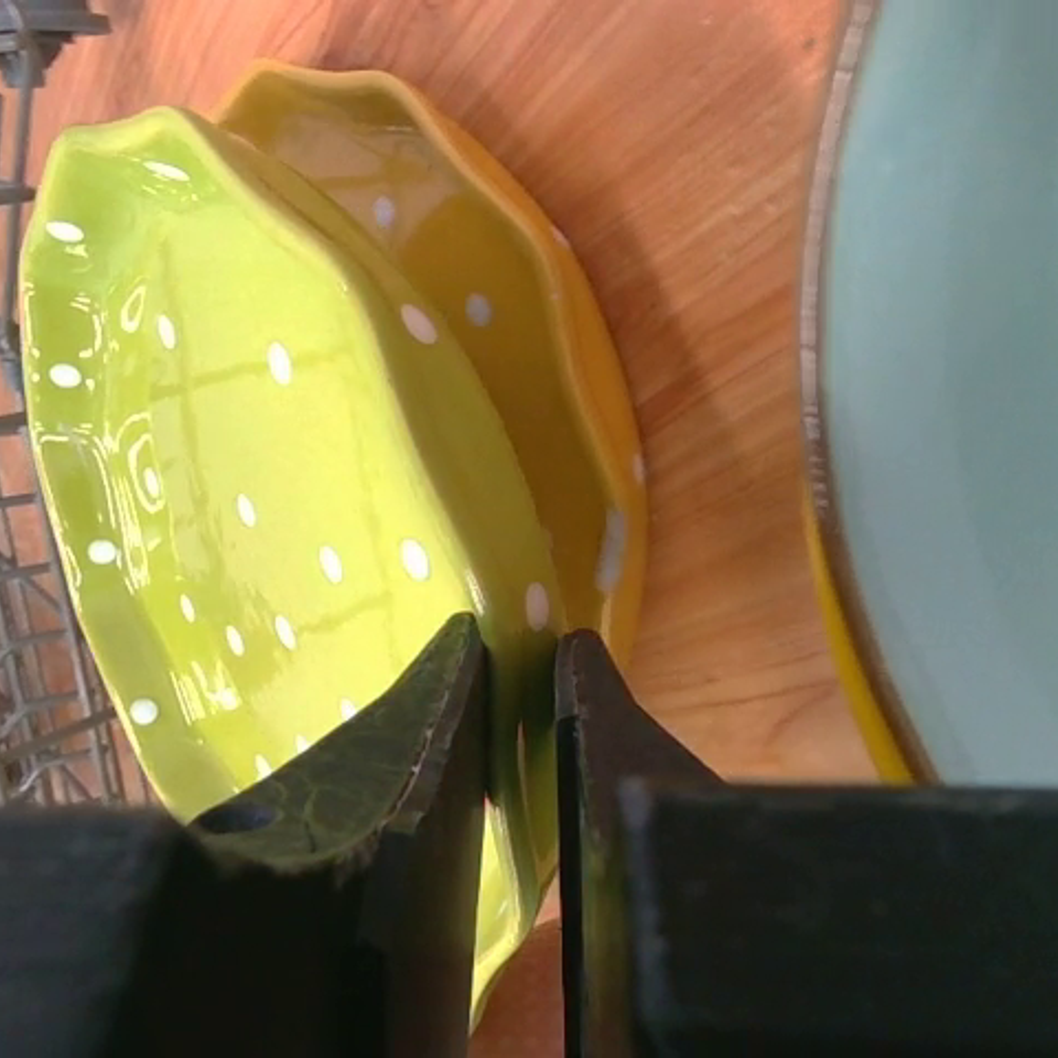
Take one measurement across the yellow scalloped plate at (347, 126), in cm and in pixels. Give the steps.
True span ≈ 12.5 cm
Edge pixels: (314, 71), (644, 542)
Apparent span = √((644 - 314)² + (542 - 71)²) = 575 px
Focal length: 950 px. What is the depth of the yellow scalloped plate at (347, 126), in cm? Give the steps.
Depth = focal length · true span / apparent span = 950 · 12.5 / 575 = 20.7 cm
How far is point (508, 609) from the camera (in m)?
0.135
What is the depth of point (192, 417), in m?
0.218
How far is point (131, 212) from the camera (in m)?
0.199
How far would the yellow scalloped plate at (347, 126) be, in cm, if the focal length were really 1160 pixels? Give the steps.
Depth = focal length · true span / apparent span = 1160 · 12.5 / 575 = 25.2 cm
